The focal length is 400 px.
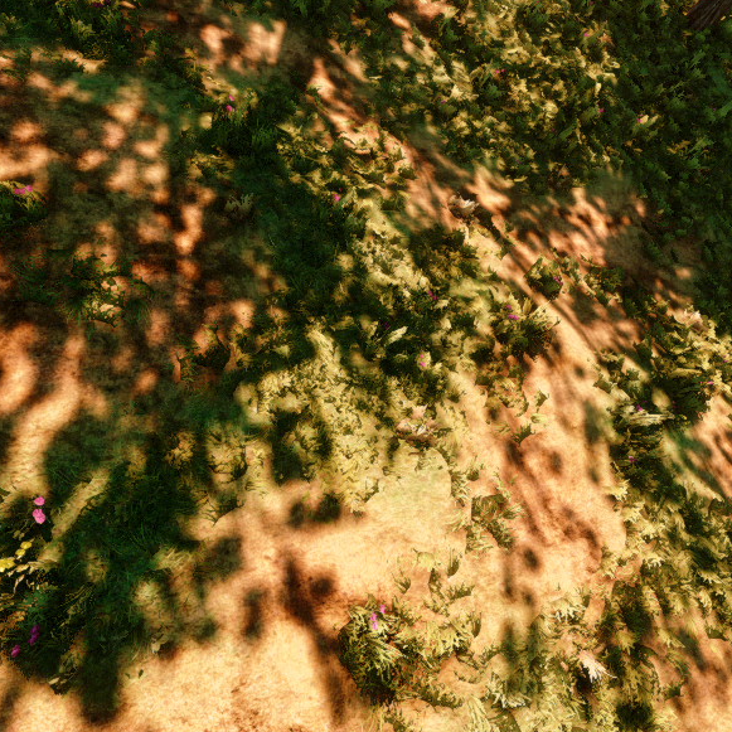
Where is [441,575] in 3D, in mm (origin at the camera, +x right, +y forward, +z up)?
(672, 3538, -1855)

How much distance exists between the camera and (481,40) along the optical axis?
23.5 feet

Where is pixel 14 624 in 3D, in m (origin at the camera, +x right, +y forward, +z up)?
(-2.32, 2.67, -1.71)

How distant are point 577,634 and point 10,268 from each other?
6.02 meters

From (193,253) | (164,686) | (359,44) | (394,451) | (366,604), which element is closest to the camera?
(164,686)

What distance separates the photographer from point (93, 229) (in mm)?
3916

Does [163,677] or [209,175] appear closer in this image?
[163,677]

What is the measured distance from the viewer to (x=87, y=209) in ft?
13.1

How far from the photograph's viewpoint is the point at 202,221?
432 cm

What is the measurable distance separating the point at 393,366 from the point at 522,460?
1.69 meters

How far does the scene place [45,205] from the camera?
12.7 ft

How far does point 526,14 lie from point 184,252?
802 cm

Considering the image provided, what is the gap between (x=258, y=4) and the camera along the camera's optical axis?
234 inches

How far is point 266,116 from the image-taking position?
493cm

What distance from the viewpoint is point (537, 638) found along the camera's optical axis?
3510 mm

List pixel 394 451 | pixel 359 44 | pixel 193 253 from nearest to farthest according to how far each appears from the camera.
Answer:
pixel 394 451
pixel 193 253
pixel 359 44

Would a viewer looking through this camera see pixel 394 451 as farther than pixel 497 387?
No

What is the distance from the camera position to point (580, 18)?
8.04 metres

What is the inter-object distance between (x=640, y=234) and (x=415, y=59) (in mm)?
4731

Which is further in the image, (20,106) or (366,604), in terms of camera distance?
(20,106)

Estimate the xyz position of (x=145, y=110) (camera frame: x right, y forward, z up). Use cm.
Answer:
(-253, 469, 293)

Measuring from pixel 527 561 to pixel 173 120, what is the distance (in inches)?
241

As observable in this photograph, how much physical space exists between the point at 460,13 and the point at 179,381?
8.29m
